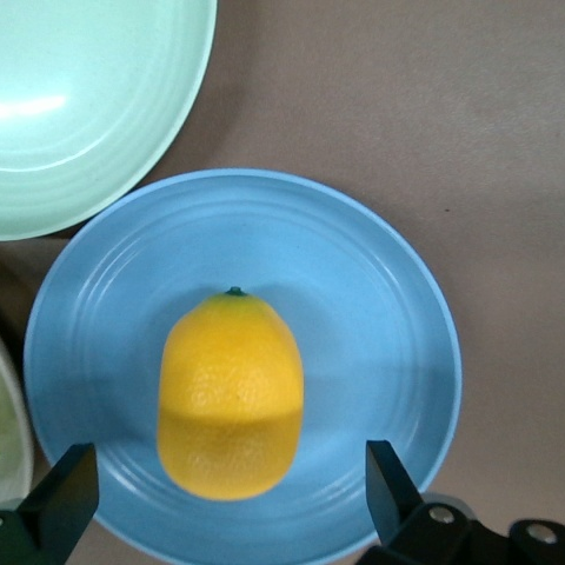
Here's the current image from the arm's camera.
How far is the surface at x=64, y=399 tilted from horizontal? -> 31 deg
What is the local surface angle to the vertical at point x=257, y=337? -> 46 deg
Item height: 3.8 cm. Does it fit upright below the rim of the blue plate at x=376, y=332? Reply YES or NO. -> NO
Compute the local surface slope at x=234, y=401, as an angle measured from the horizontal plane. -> 19 deg
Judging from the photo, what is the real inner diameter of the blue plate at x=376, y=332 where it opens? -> 18.2 cm
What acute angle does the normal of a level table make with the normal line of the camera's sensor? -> 12 deg
